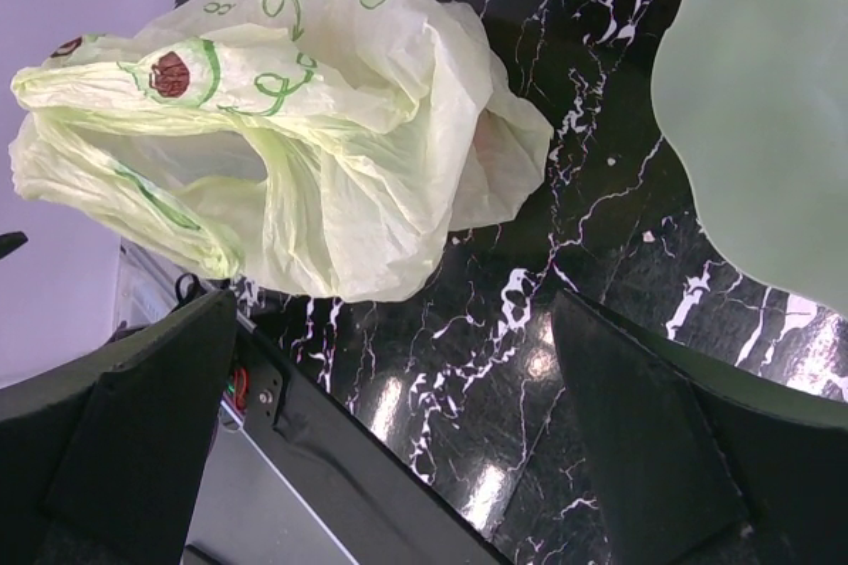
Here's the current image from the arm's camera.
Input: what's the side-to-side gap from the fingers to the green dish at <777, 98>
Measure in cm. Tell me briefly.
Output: Around 17.6 centimetres to the right.
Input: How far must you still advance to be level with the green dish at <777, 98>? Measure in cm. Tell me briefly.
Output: The green dish at <777, 98>: 12.7 centimetres.
